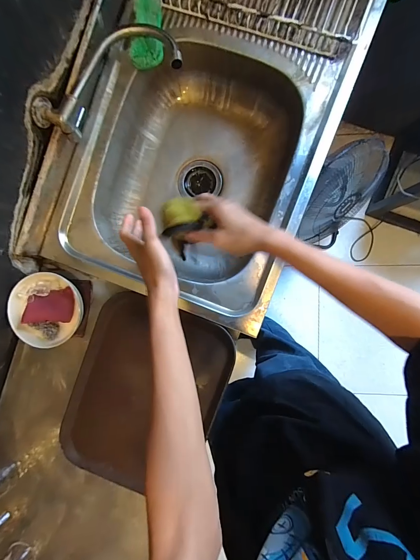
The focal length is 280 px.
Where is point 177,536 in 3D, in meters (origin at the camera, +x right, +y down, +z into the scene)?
(-0.029, 0.230, 0.252)

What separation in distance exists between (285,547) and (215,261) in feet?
1.757

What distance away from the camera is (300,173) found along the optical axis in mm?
559

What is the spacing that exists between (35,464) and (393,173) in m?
1.668

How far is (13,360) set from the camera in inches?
25.19

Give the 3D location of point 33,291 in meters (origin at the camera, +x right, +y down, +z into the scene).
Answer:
(-0.368, 0.024, 0.582)

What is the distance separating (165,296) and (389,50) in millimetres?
1328

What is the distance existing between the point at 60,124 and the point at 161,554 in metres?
0.603

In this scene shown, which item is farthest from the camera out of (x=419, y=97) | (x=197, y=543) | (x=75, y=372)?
(x=419, y=97)

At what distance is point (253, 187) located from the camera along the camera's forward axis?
0.680m

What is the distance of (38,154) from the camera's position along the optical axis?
1.694 feet

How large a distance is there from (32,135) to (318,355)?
1334 mm

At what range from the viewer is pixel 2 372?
624mm

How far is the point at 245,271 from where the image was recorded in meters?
0.574

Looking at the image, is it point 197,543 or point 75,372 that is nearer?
point 197,543

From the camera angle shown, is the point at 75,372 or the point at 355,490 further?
the point at 75,372

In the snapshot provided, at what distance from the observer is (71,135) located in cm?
51.3

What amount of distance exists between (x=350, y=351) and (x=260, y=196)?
0.913 m

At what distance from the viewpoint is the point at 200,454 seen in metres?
0.300

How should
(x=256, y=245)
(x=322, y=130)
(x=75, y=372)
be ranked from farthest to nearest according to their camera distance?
(x=75, y=372) → (x=322, y=130) → (x=256, y=245)

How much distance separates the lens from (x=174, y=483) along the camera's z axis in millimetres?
274

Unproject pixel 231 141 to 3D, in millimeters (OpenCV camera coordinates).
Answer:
(53, -335, 680)

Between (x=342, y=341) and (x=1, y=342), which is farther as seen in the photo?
(x=342, y=341)
